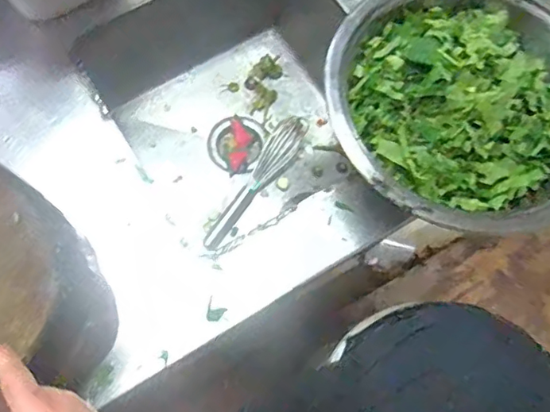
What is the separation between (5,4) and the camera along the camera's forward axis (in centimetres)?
77.4

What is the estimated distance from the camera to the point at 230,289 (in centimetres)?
71.2

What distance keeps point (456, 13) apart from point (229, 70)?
0.45 m

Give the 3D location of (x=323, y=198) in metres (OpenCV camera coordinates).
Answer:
(0.066, -0.011, 0.768)

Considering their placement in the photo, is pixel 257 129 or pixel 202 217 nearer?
pixel 202 217

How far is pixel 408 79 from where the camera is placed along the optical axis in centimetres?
71.0

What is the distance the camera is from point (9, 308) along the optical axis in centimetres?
47.7

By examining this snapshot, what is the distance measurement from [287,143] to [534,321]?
0.94 metres

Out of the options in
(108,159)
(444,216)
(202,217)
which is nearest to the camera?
(444,216)

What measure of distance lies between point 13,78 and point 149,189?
0.27m

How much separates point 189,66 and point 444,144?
56.7 centimetres

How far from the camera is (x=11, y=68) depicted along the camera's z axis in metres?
0.76

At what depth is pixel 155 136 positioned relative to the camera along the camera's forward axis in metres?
1.03

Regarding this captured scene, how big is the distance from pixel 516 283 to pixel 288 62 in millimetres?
919

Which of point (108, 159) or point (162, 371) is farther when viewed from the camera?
point (108, 159)

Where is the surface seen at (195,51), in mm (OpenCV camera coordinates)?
(-158, -304, 1042)

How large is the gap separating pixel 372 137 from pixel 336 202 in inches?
4.11

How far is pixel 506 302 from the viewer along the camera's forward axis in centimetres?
152.3

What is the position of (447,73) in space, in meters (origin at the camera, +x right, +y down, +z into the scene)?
(0.204, -0.159, 0.672)

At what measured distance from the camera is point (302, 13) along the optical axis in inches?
42.65

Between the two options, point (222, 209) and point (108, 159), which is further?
point (222, 209)

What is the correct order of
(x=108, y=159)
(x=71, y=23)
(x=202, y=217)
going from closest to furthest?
(x=108, y=159) < (x=71, y=23) < (x=202, y=217)

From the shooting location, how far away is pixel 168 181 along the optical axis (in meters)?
0.99
